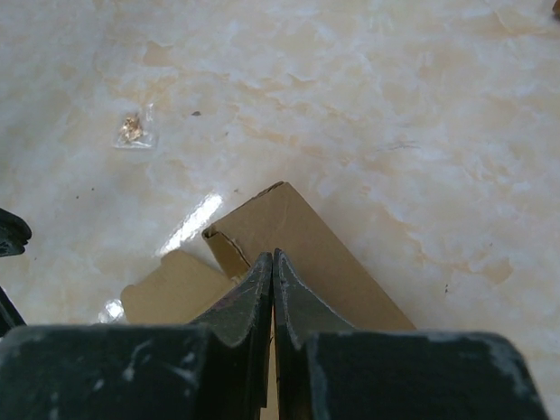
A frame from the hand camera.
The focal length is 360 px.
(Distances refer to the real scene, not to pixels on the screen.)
How much distance lies between the spot at (295,6) and the spot at (232,144), point to point? Answer: ~15.1 cm
Please tell me the depth of the spot at (182,398) as seen from the camera. Answer: ~3.0 cm
The spot at (232,144) is how far from the camera? Answer: ~30.3 cm
Nearer to camera: the spot at (302,228), or the spot at (492,173)? Answer: the spot at (302,228)
If I drew a straight line from the spot at (182,398) to the spot at (302,228), how long would it be? Answer: ~14.8 cm
